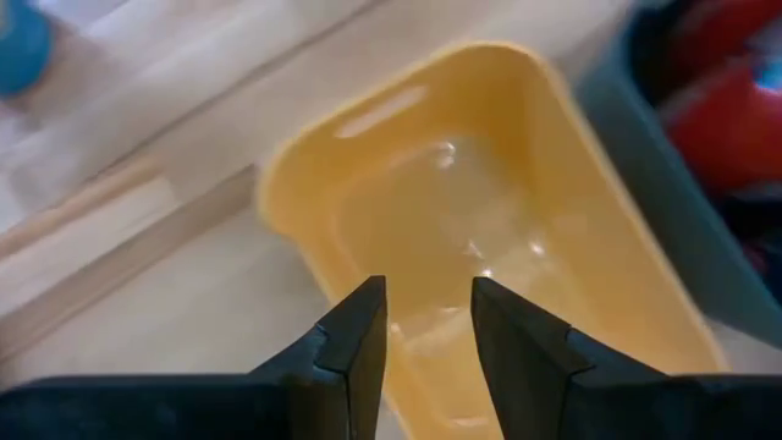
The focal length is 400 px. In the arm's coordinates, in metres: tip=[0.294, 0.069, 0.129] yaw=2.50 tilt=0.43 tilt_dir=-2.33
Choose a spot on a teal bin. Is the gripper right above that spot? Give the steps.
Teal bin: at (617, 97)
Spot straight below the gripper: (400, 272)
Error right in the image: about 0.096 m
Error up in the image: about 0.083 m
Image right, in the arm's axes = (cos(yaw), sin(yaw)) = (cos(2.50), sin(2.50)) = (-0.801, 0.598)
Image up, in the arm's axes = (-sin(yaw), cos(yaw)) = (-0.598, -0.801)
Move = error right * image right + error up * image up = 0.096 * (-0.801, 0.598) + 0.083 * (-0.598, -0.801) = (-0.127, -0.009) m
Target = tip + move = (0.294, 0.069) + (-0.127, -0.009) = (0.167, 0.060) m
Length of the move = sqrt((-0.127)^2 + (-0.009)^2) = 0.127 m
Lined up (within 0.02 m)? 0.127 >= 0.02, so no
